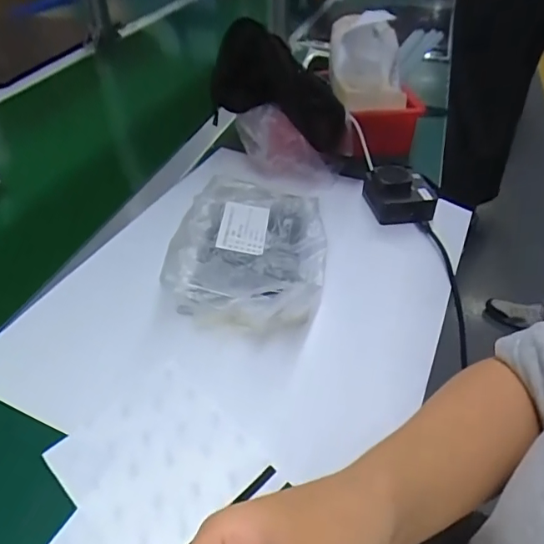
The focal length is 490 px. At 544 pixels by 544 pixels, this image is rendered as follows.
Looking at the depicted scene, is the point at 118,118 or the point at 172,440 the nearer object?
the point at 172,440

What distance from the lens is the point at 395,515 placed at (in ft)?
0.697

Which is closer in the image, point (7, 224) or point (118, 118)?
point (7, 224)

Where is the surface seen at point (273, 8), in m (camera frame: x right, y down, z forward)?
(0.003, -0.543, 1.001)

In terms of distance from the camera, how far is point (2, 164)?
107.8 centimetres

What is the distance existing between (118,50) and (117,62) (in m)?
0.027

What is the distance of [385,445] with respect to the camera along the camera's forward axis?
0.833 ft

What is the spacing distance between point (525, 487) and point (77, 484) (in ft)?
0.967

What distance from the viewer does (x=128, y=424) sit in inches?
15.19

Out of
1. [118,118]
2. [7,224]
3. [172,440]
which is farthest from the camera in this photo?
[118,118]

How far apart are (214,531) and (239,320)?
0.258 metres

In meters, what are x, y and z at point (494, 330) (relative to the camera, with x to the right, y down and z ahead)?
(0.660, 0.175, 1.441)

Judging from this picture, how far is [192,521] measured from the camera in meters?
0.335

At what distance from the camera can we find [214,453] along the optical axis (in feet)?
1.208

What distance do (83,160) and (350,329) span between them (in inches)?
33.64

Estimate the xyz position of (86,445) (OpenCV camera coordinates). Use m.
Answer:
(-0.143, 0.133, 0.374)

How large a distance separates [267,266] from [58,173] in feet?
2.907

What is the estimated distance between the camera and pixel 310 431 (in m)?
0.846

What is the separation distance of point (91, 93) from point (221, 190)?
792 mm

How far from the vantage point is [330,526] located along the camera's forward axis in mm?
187

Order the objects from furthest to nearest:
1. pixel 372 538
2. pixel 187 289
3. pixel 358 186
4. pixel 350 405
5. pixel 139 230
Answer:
pixel 350 405 > pixel 358 186 > pixel 139 230 > pixel 187 289 > pixel 372 538

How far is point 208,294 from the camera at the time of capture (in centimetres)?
43.3
